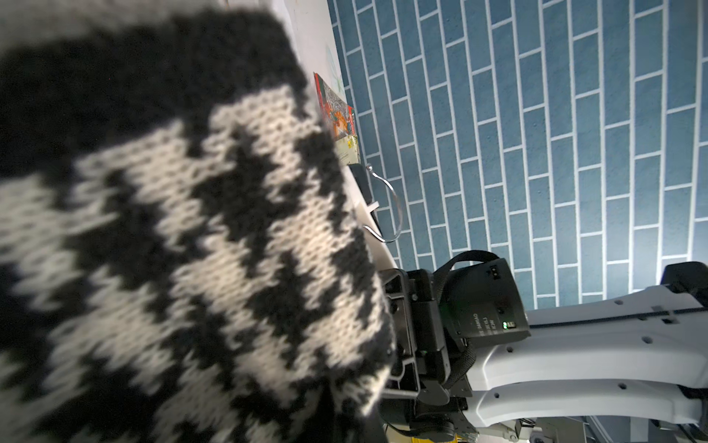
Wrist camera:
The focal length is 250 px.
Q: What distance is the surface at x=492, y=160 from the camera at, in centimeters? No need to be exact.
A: 53 cm
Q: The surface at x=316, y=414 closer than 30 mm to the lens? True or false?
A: false
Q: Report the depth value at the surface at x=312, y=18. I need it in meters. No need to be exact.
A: 0.41 m
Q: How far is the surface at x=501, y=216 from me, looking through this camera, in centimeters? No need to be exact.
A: 55 cm
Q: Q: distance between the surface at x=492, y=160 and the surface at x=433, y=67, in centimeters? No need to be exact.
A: 23 cm
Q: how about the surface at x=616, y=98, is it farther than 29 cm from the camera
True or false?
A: true
